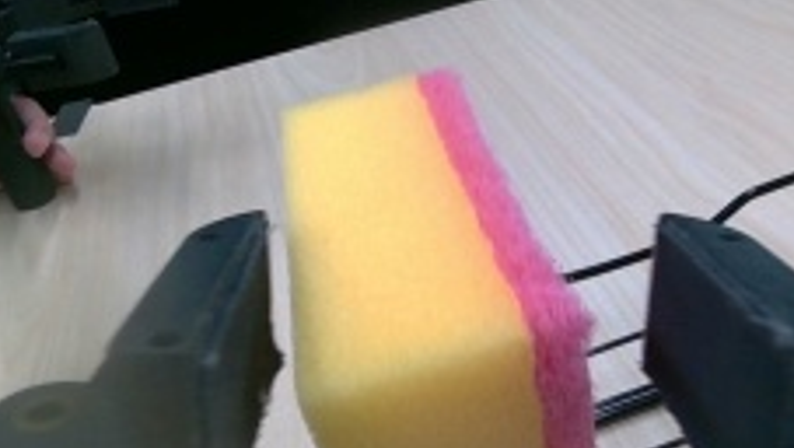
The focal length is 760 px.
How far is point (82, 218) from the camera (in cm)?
38.6
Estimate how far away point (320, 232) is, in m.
0.080
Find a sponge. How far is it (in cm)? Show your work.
Position in the image: (438, 316)
Opposite edges: (294, 367), (581, 352)
Apparent size = sqrt((581 - 294)^2 + (367 - 352)^2) = 287 px
Physical size: about 2.5 cm
Distance = focal length * physical size / apparent size = 760 * 2.5 / 287 = 6.6 cm
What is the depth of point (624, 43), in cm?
43.2
